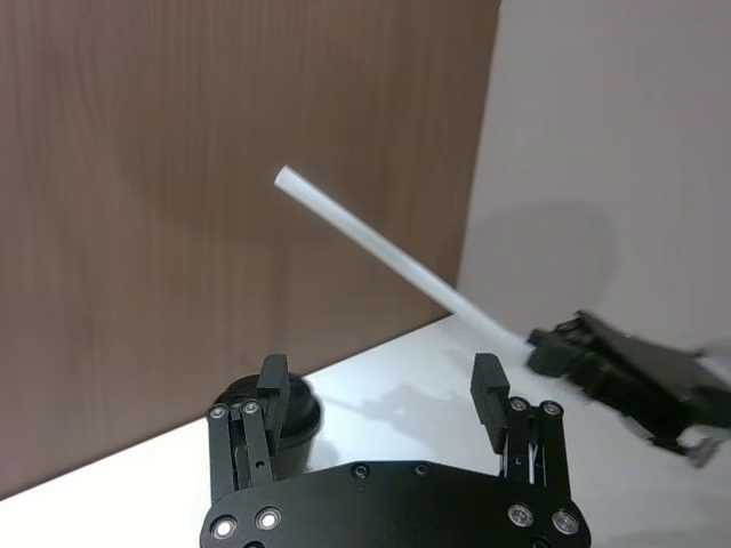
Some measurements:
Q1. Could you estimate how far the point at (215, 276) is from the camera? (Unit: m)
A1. 0.444

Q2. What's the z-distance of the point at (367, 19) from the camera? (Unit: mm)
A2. 492

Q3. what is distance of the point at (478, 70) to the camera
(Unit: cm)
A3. 66.1

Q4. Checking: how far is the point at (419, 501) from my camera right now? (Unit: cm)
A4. 11.9

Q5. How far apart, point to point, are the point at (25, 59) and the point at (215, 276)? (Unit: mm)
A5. 221

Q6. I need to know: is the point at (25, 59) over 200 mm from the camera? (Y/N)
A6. Y.

